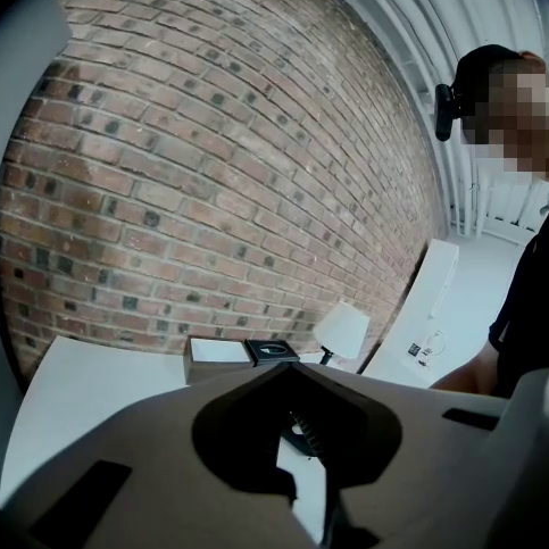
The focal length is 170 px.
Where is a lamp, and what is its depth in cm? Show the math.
Pixel: (341, 330)
Edge pixels: (331, 356), (348, 304)
Size in the image = √((348 − 331)² + (356 − 304)²) = 55 px
Physical size ≈ 21.5 cm
Depth = focal length × physical size ÷ size in the image = 170 × 21.5 ÷ 55 = 66.5 cm
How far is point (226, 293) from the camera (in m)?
0.532
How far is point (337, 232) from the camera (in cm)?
70.3
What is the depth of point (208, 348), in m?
0.492
